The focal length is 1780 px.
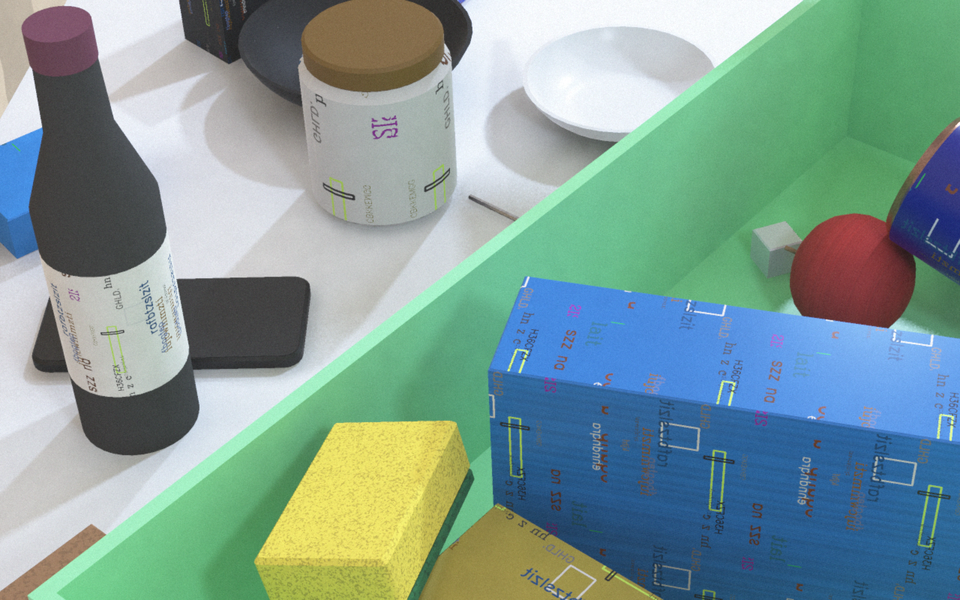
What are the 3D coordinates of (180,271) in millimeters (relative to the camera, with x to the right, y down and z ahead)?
(-168, -16, 999)

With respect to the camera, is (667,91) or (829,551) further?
(667,91)

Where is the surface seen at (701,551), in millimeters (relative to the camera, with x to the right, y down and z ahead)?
(91, 103, 726)

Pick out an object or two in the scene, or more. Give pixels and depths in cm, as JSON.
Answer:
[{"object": "cube", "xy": [773, 248], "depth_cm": 95.9}, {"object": "jar", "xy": [379, 112], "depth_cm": 96.6}]

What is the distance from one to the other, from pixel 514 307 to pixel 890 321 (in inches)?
10.58

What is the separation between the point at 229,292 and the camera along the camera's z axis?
3.182 feet

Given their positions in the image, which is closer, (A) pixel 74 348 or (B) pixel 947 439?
(B) pixel 947 439

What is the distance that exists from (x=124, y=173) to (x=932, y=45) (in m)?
0.47

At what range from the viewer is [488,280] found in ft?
2.67

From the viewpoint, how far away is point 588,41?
1133 millimetres

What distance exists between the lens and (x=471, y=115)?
1108mm

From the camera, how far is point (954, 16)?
3.208 feet

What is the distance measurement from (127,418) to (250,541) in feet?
0.49

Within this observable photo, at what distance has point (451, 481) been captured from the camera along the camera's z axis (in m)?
0.71

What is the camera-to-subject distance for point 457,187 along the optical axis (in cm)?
105.1

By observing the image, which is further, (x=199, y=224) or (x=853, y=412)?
(x=199, y=224)

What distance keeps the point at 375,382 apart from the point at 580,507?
11.0 centimetres

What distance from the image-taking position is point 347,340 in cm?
94.9
